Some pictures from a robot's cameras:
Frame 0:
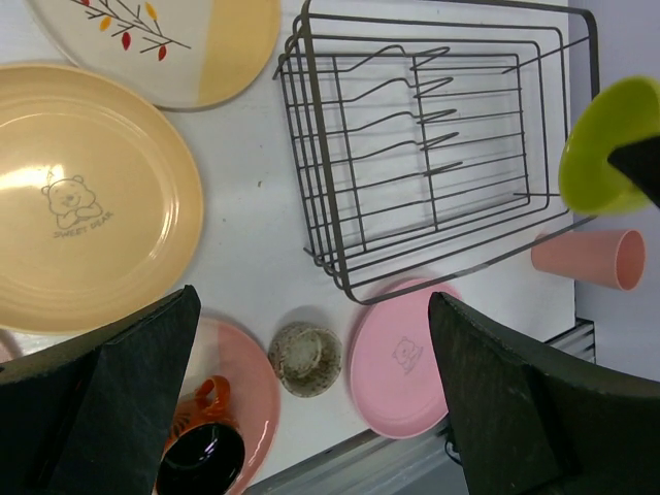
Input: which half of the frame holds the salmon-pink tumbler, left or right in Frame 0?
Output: Right.
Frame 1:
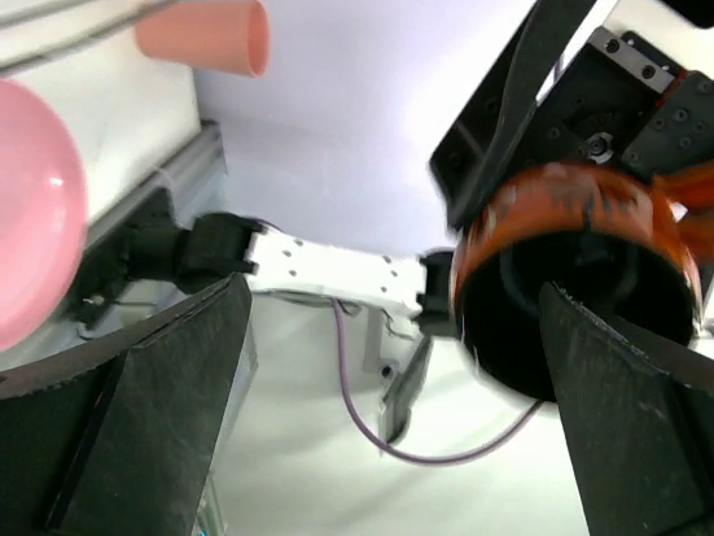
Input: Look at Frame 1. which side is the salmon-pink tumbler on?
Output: Left.
